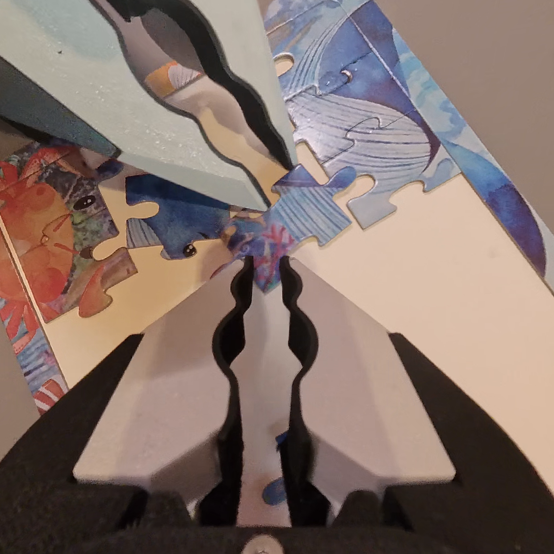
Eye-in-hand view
Input: Could you work out the distance between the surface at [87, 356] and the grey-brown counter at [525, 50] in centimeters? Just the number.
Output: 22.9
Input: What's the range from the camera to the grey-brown counter at [525, 50] in centimeters? Just the number.
Output: 17.2
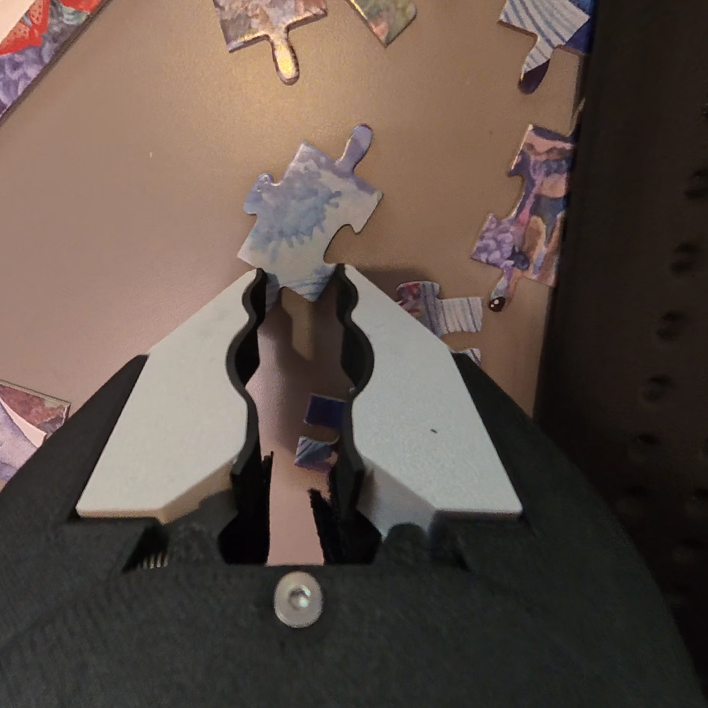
Input: Could you work out the distance between the table at [110, 228] and the surface at [445, 47] in centimeters? Just the number.
Output: 13.2
Input: What's the range from the camera to the table at [110, 228] in centimeters? Just the number.
Output: 13.8
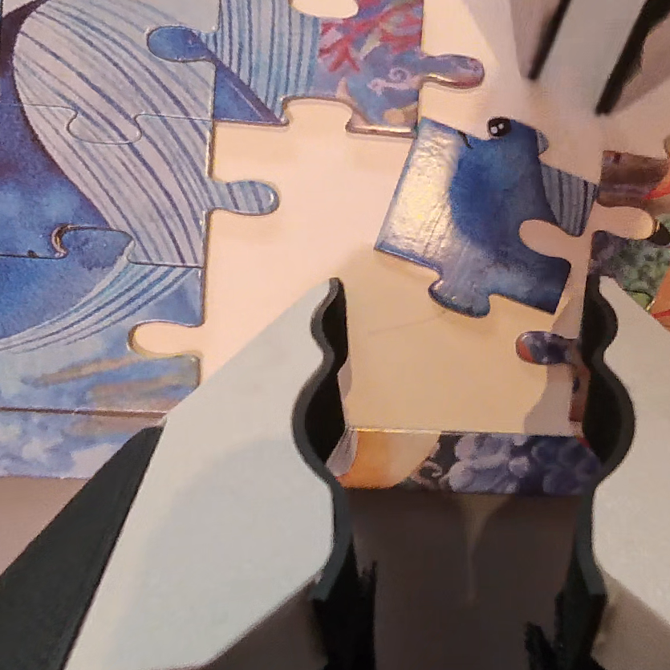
Input: Could you work out the distance between the surface at [503, 408] and the surface at [6, 576] in centimeters? Just the number.
Output: 10.7
Input: What's the range from the camera to the surface at [276, 31] in centimeters? Just the number.
Output: 16.1
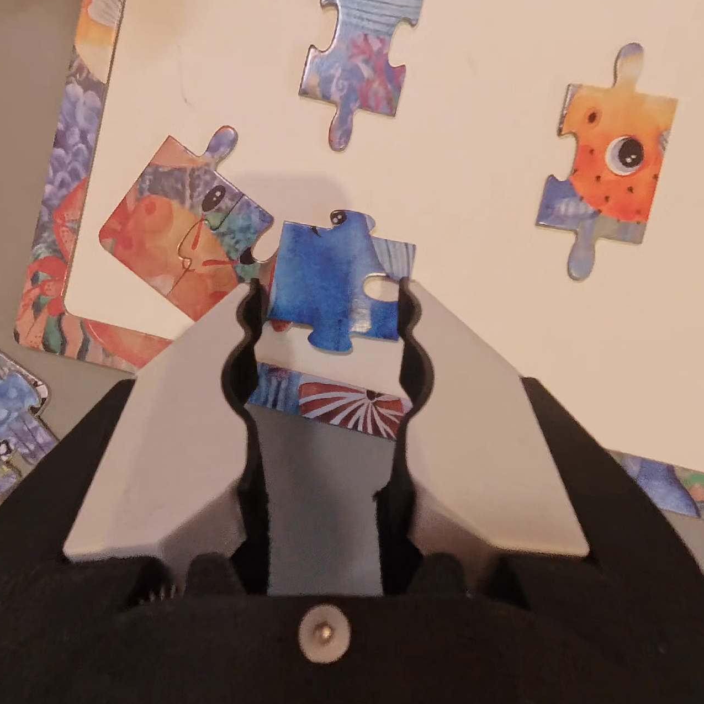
Input: Could you work out the distance between the surface at [201, 477] and the surface at [70, 213] in centimeters? Just the number.
Output: 13.4
Input: What's the range from the camera to the surface at [121, 232] in centimeters? Just the number.
Output: 15.4
